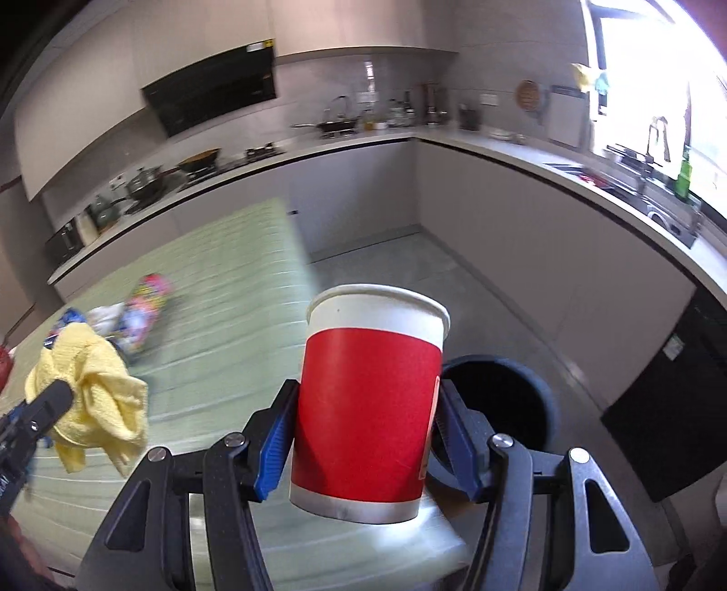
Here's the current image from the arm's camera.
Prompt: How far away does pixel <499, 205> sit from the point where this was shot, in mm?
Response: 1144

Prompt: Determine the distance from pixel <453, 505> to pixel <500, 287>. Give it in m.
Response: 1.203

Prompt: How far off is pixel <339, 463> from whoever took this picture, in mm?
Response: 78

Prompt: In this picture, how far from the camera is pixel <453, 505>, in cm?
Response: 45.0

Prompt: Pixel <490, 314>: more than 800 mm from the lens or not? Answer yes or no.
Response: yes

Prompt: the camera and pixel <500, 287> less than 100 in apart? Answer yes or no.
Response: yes

